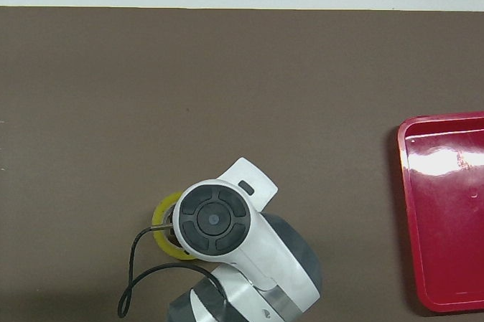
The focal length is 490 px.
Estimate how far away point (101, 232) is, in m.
0.851
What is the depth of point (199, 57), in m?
0.886
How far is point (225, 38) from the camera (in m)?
0.889
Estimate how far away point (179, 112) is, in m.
0.877
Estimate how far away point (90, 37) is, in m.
0.891
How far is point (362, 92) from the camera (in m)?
0.881
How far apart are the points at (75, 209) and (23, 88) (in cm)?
24.0
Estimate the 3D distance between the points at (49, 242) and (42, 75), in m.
0.302
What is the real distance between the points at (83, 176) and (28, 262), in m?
0.176
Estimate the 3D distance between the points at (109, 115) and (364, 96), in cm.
45.7
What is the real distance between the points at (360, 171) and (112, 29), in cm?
51.3
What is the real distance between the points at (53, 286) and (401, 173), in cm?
62.8
